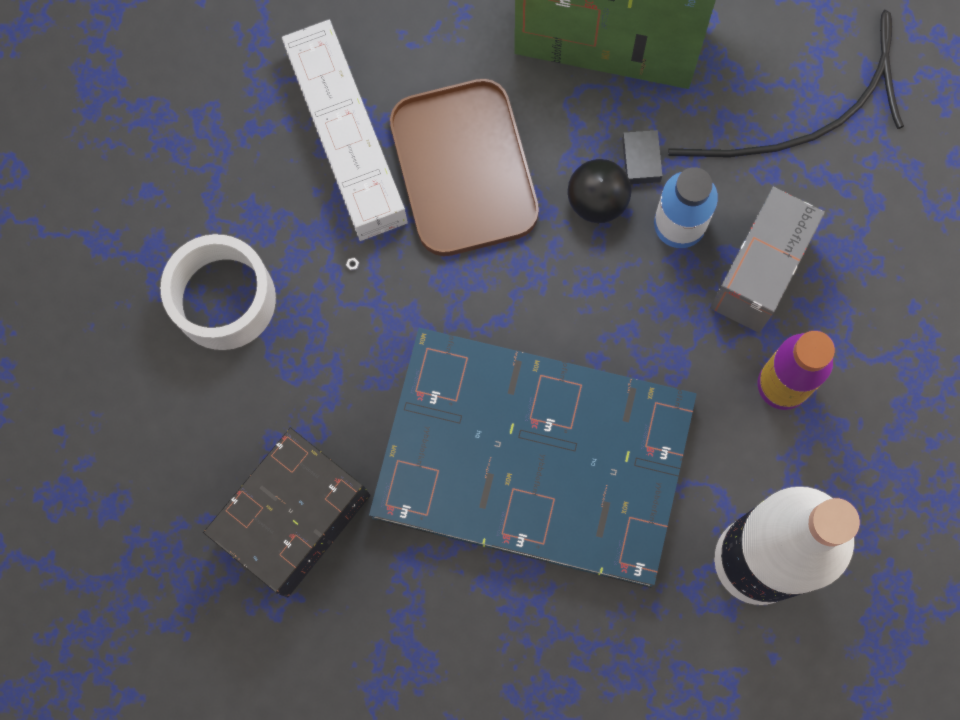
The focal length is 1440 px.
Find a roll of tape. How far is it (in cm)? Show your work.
Pixel: (196, 260)
Edges: (177, 250), (260, 332)
Size in pixels = sqrt((260 - 177)**2 + (332 - 250)**2) = 117 px
True size ~ 10.1 cm
Distance = focal length * true size / size in pixels = 1440 * 10.1 / 117 = 124.3 cm
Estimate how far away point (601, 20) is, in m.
1.24
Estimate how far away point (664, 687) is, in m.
1.22
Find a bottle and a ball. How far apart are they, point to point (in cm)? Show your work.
Bottle: at (796, 370), depth ~ 116.0 cm
Ball: at (599, 191), depth ~ 125.7 cm
Offset across the image ~ 21.6 cm
Depth offset = 125.7 - 116.0 = 9.7 cm
Distance = sqrt(offset across the image**2 + depth offset**2) = sqrt(21.6**2 + 9.7**2) = 23.7 cm
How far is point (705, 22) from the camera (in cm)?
120.1
